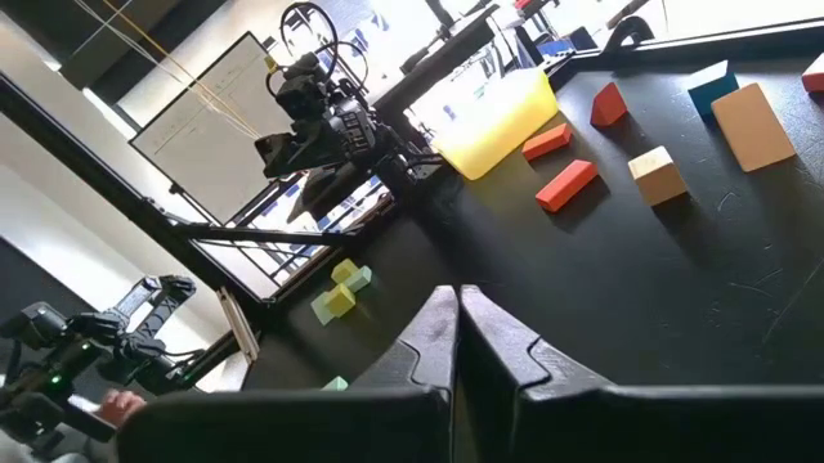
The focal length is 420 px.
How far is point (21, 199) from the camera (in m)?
2.256
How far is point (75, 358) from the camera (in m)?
0.617
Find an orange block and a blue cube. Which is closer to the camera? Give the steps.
Orange block: pixel (580, 172), depth ≈ 41.9 cm
Blue cube: pixel (713, 82), depth ≈ 35.7 cm
Compare the depths: 35.7 < 41.9
Closer to the camera: blue cube
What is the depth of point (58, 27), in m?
2.790
